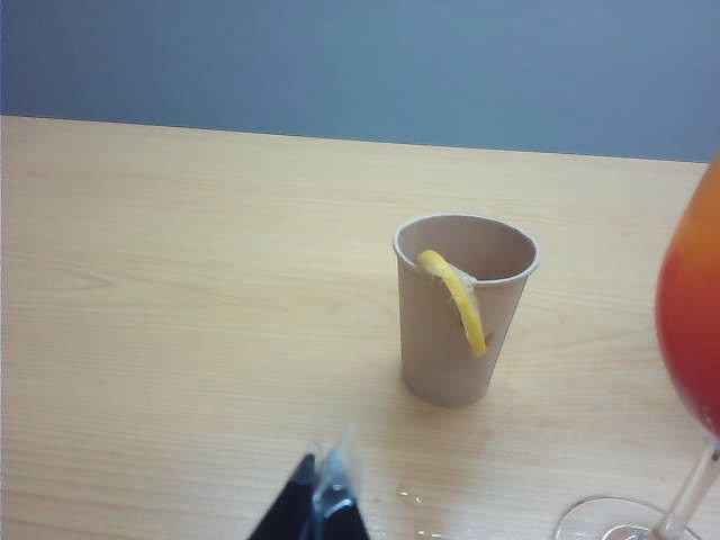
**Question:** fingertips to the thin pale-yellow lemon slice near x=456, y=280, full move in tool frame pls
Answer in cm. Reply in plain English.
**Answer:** The TCP reaches the thin pale-yellow lemon slice near x=456, y=280 after a tool-frame translation of 5 cm right, 3 cm down and 13 cm forward.

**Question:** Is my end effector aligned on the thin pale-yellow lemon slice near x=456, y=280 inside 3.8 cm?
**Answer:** no

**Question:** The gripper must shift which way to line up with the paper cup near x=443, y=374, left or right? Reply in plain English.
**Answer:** The paper cup near x=443, y=374 lies to the gripper's right.

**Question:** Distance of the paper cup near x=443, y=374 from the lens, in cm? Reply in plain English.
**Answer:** Measured from the camera, the paper cup near x=443, y=374 is 28 cm away.

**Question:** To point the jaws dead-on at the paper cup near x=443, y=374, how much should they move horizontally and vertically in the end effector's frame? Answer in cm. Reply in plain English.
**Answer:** To line the gripper up with the paper cup near x=443, y=374 in its own frame, it should move 5 cm right and 11 cm down.

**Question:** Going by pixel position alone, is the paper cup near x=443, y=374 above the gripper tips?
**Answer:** Yes.

